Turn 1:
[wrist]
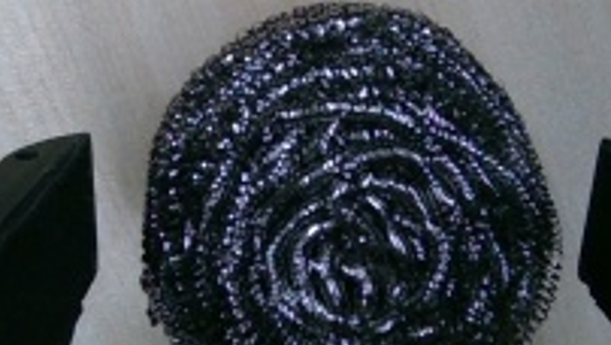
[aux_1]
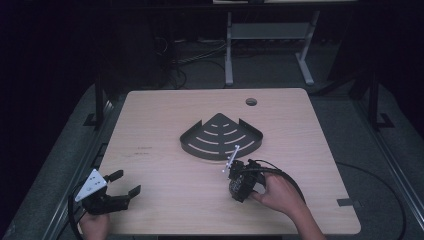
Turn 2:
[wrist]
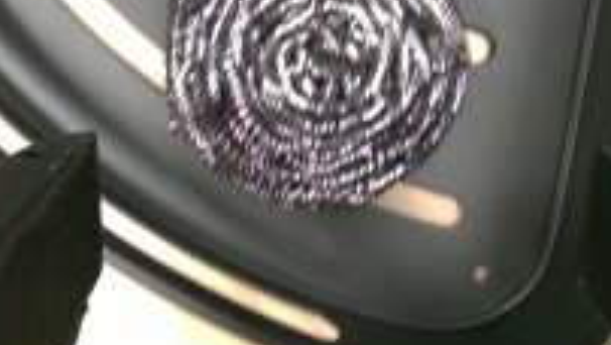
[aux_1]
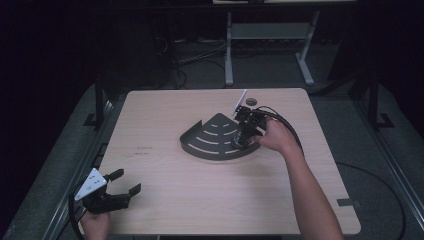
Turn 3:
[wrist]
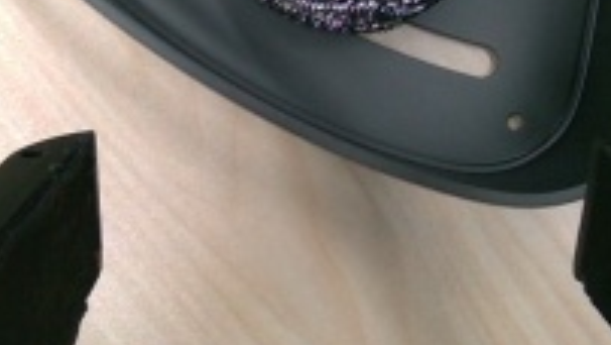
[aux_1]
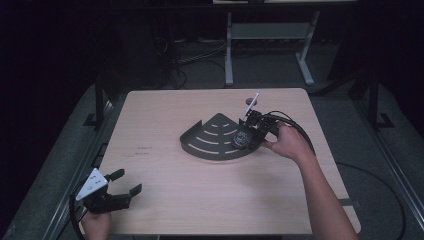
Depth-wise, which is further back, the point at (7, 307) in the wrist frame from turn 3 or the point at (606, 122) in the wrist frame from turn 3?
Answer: The point at (606, 122) in the wrist frame from turn 3.
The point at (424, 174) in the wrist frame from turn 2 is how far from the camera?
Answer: 164 mm.
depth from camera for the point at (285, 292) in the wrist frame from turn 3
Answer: 179 mm.
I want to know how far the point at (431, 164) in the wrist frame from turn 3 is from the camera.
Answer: 174 mm.
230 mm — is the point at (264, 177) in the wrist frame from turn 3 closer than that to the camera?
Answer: Yes.
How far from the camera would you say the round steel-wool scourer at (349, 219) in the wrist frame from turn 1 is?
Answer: 84 mm.
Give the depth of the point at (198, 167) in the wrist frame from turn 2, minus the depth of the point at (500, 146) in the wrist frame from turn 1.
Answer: 73 mm.
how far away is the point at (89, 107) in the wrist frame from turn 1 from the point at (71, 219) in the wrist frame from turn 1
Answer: 39 mm.
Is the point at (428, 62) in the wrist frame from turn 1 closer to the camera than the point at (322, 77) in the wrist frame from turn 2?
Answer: Yes.
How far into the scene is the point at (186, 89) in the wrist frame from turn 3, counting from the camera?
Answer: 168 mm.
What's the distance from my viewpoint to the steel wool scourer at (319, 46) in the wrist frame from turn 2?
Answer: 119 mm.
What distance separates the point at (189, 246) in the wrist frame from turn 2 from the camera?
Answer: 162 mm.
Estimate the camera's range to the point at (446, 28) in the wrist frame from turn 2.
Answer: 120 mm.
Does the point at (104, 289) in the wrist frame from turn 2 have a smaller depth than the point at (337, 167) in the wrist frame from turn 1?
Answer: No.
